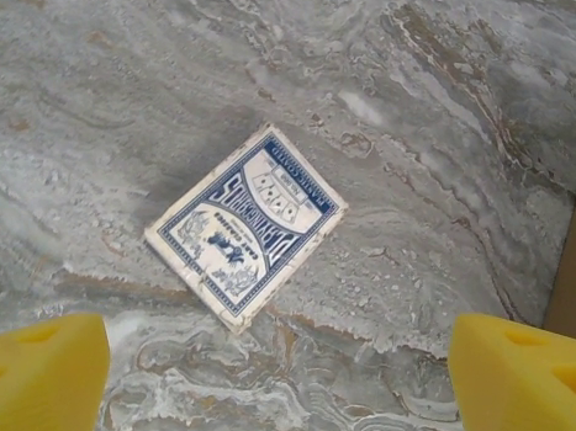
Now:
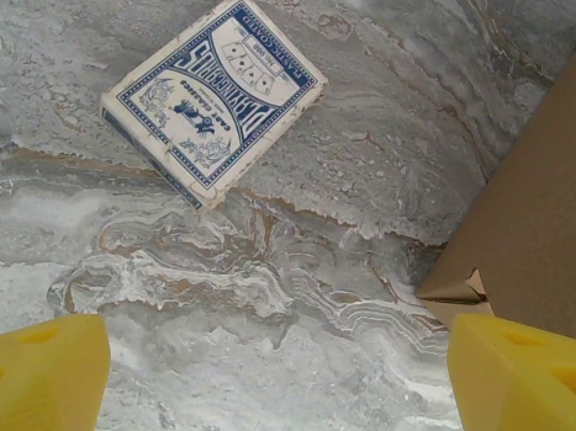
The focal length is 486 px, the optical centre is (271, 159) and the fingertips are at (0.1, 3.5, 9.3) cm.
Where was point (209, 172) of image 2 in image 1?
[238, 300]
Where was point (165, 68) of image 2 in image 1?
[201, 201]
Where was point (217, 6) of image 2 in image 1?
[249, 138]
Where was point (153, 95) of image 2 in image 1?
[190, 228]
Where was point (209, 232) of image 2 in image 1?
[235, 349]
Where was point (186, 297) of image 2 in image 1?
[213, 413]
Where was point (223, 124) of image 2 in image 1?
[252, 254]
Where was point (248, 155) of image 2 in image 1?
[273, 283]
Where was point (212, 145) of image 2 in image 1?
[241, 274]
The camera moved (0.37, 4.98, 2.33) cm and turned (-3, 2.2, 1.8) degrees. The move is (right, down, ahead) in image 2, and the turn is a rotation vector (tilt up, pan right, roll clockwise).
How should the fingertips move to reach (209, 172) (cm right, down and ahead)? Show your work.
In image 1: (238, 300)
Lens distortion: small
Without the rotation = (238, 300) rotated by (3, -2.2, -1.8) degrees = (224, 274)
Shift in y = 274 - 172 = 102 px
Pixels from centre = 274 - 159 = 115 px
Depth = (focal length × move down - pixels from centre × move ahead) / shift = (486 × 4.98 - 115 × 2.33) / 102 = (2420.28 - 267.95) / 102 = 2152.33 / 102 = 21.1 cm
Right of the camera = (x - centre x) × depth / focal length = (209 - 271) × 21.1 / 486 = -2.7 cm
Down from the camera = (y - centre y) × depth / focal length = (172 - 159) × 21.1 / 486 = 0.6 cm
From the fingertips = (right, down, depth) - fingertips = (-2.7, 0.6, 21.1) - (0.1, 3.5, 9.3) = (-2.8, -2.9, 11.8) cm
If I closed now, would that point be between the fingertips? no
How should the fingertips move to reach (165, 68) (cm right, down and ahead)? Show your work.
In image 1: (201, 201)
Lens distortion: small
Without the rotation = (201, 201) rotated by (3, -2.2, -1.8) degrees = (183, 178)
Shift in y = 178 - 68 = 110 px
Pixels from centre = 178 - 159 = 19 px
Depth = (focal length × move down - pixels from centre × move ahead) / shift = (486 × 4.98 - 19 × 2.33) / 110 = (2420.28 - 44.27) / 110 = 2376.01 / 110 = 21.6 cm
Right of the camera = (x - centre x) × depth / focal length = (165 - 271) × 21.6 / 486 = -4.7 cm
Down from the camera = (y - centre y) × depth / focal length = (68 - 159) × 21.6 / 486 = -4.0 cm
From the fingertips = (right, down, depth) - fingertips = (-4.7, -4.0, 21.6) - (0.1, 3.5, 9.3) = (-4.8, -7.5, 12.3) cm
If I closed now, would that point be between the fingertips? no
